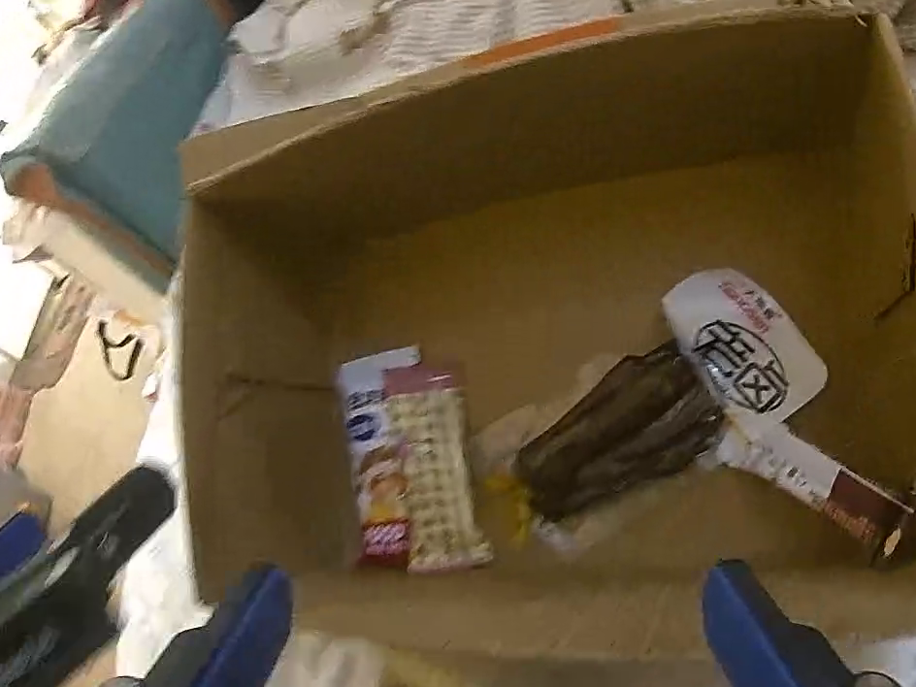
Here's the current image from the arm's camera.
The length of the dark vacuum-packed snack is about 3 inches.
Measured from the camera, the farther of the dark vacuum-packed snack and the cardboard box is the cardboard box.
